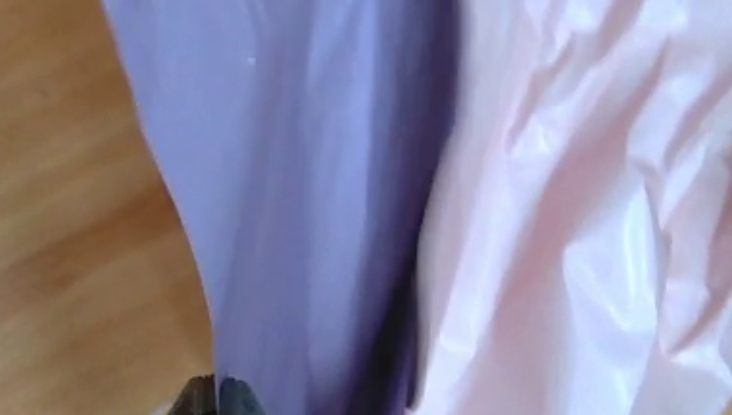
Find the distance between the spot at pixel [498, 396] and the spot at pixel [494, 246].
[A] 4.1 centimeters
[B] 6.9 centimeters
A
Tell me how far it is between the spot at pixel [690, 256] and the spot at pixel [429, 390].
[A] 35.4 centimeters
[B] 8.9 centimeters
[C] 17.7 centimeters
B
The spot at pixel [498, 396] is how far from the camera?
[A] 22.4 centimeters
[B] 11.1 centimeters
A
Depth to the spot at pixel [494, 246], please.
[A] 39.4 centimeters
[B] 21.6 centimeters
B
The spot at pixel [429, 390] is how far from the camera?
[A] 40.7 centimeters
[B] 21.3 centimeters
B
